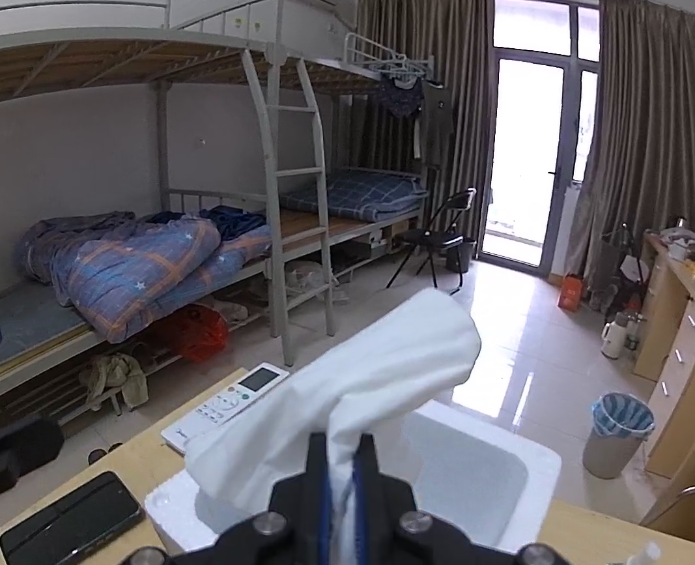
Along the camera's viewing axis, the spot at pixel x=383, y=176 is 11.4 feet out.
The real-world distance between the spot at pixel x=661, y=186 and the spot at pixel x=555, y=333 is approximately 5.4 feet.
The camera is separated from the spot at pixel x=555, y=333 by 7.7 feet.
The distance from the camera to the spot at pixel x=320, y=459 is 0.3 feet.
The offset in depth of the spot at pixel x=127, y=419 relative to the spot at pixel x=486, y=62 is -5.2 feet.
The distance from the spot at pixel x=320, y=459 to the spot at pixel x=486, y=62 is 12.3 feet.
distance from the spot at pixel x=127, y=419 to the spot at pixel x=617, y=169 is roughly 11.9 feet
